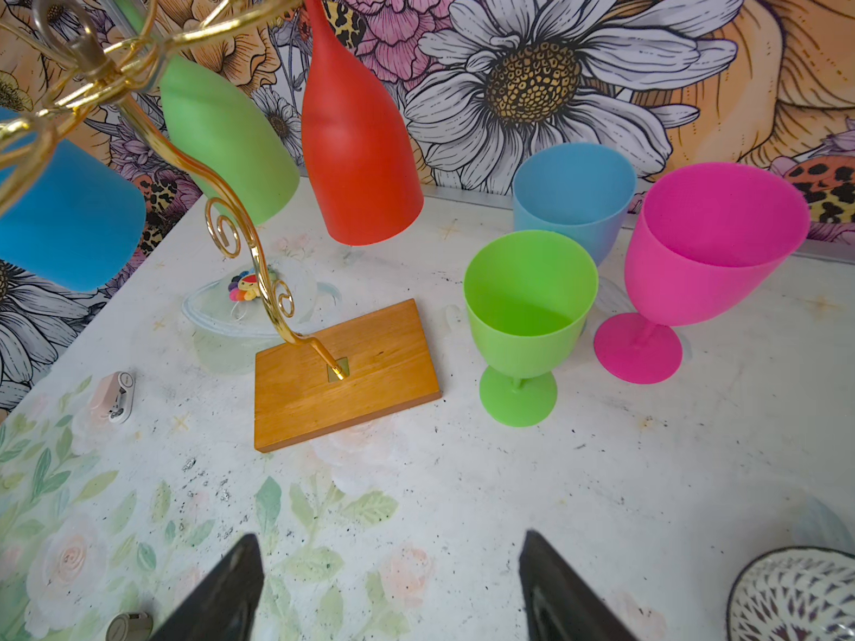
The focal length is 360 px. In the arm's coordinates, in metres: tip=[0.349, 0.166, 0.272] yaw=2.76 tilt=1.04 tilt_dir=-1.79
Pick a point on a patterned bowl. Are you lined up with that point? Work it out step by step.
Patterned bowl: at (810, 600)
Going straight down, the gripper lands at: (468, 574)
Error right in the image ≈ 0.220 m
Error up in the image ≈ -0.016 m
Image right, in the arm's axes = (cos(yaw), sin(yaw)) = (cos(2.76), sin(2.76)) = (-0.928, 0.372)
Image up, in the arm's axes = (-sin(yaw), cos(yaw)) = (-0.372, -0.928)
Move = error right × image right + error up × image up = 0.220 × (-0.928, 0.372) + (-0.016) × (-0.372, -0.928) = (-0.198, 0.097) m
Goal = tip + move = (0.349, 0.166) + (-0.198, 0.097) = (0.151, 0.263) m
Distance to move = √((-0.198)² + 0.097²) = 0.220 m
Lined up (within 0.02 m)? 0.220 ≥ 0.02, so no
